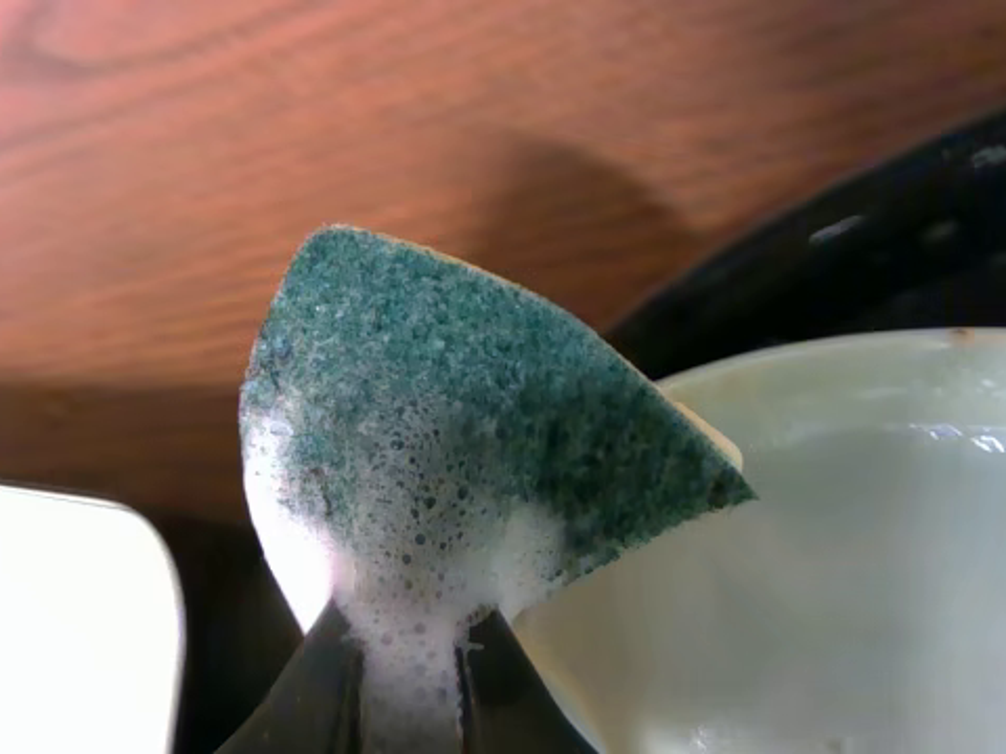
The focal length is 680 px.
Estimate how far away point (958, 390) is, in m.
0.095
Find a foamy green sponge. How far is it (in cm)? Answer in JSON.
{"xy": [466, 453], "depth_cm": 8.3}
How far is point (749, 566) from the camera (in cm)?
10.7
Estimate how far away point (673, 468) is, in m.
0.087
